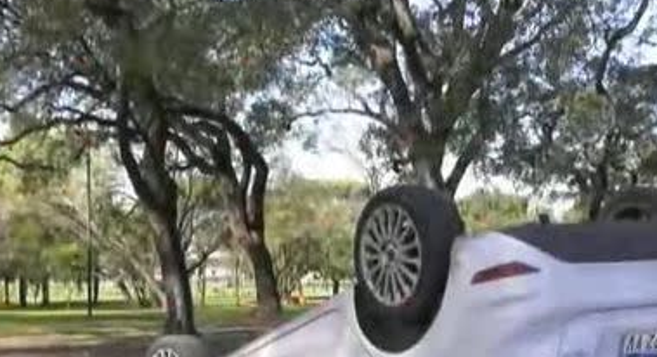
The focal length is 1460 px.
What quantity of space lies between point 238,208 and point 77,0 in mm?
9811

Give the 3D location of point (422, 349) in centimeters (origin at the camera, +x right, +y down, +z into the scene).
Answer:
(45, 81, 694)

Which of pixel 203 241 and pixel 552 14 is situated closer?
pixel 552 14

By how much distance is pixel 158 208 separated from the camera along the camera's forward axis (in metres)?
31.2

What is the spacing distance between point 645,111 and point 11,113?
48.0 feet

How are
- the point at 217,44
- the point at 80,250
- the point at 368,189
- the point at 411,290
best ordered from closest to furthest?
the point at 411,290, the point at 217,44, the point at 368,189, the point at 80,250

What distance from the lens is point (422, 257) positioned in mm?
6920

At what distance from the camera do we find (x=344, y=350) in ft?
24.3

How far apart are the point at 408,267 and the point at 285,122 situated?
2572 cm

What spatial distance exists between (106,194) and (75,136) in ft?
80.9

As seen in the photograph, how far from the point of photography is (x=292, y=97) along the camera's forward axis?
31.8 metres

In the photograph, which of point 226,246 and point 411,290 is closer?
point 411,290

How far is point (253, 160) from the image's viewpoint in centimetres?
3386

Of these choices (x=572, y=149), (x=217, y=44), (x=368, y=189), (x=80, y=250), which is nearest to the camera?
(x=217, y=44)

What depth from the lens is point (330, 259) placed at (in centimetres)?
7520

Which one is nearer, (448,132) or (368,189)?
(448,132)

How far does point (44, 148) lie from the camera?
4308 centimetres

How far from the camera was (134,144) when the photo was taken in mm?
34916

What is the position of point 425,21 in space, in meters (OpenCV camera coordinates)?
(1.77, -2.87, 26.72)

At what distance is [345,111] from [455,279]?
2793 centimetres

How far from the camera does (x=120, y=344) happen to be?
26925 millimetres

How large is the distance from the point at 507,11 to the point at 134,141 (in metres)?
11.6

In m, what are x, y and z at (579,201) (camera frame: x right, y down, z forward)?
(6.64, 0.61, 38.25)
